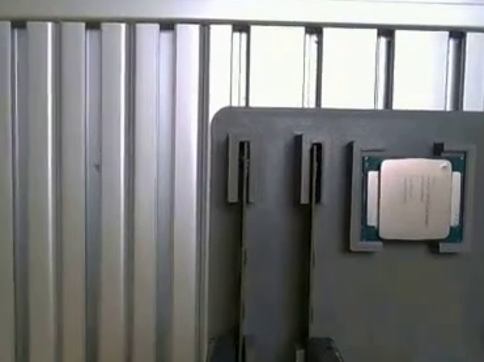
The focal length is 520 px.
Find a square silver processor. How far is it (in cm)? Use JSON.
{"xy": [415, 186], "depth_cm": 26.5}
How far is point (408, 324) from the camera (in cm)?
28.3
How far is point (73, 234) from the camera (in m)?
0.285
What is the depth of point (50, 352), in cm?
28.7
